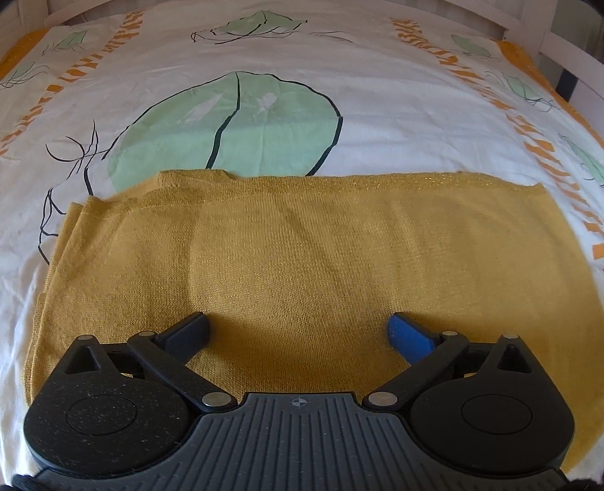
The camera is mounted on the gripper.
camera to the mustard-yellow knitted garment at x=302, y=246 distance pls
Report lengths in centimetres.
Around 15 cm

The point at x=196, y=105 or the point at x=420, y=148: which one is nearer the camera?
The point at x=420, y=148

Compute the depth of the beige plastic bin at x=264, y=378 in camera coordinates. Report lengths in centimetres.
No beige plastic bin in this image

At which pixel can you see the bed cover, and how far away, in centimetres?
x=396, y=113, 25 cm

